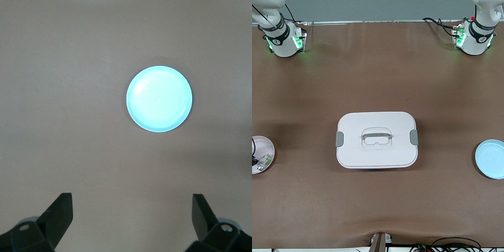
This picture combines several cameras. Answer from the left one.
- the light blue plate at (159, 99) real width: 187 mm
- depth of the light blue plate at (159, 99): 588 mm
